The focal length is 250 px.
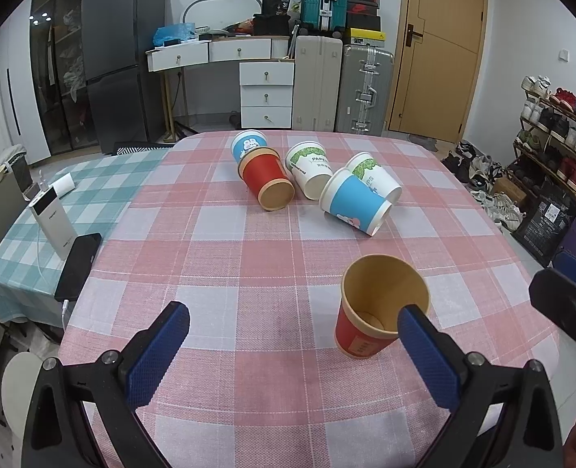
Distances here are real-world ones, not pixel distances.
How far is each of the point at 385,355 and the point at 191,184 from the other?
0.416 m

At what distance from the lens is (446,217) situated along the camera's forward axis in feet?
1.292

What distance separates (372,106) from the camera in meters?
1.609

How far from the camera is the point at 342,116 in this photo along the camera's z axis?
5.544 feet

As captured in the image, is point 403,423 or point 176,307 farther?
point 403,423

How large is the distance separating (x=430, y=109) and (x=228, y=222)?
114.60 inches

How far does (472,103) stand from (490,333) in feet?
11.056

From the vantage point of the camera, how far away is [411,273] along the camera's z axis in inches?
7.68

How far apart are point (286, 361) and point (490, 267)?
1.137ft

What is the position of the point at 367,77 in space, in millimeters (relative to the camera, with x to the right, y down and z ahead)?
(560, -1118, 1469)

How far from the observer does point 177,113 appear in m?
2.042

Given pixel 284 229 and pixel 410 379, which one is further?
pixel 284 229

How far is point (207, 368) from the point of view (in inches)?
8.12

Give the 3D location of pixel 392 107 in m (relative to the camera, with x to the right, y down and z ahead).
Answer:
(1.101, -1.346, 2.253)

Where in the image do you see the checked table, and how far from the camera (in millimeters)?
[258, 261], 310 millimeters

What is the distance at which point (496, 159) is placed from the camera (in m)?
2.063

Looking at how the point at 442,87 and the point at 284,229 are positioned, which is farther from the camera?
the point at 442,87

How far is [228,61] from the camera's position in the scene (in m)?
1.402
